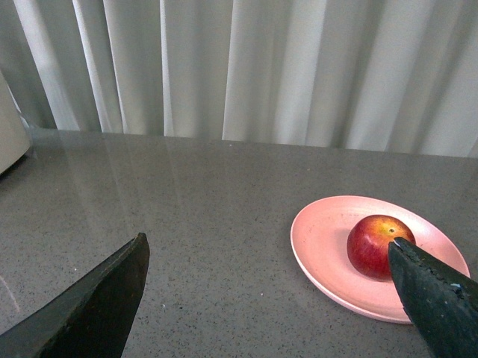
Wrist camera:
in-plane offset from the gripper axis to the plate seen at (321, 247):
111 mm to the right / 224 mm down
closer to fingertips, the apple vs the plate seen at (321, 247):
The apple
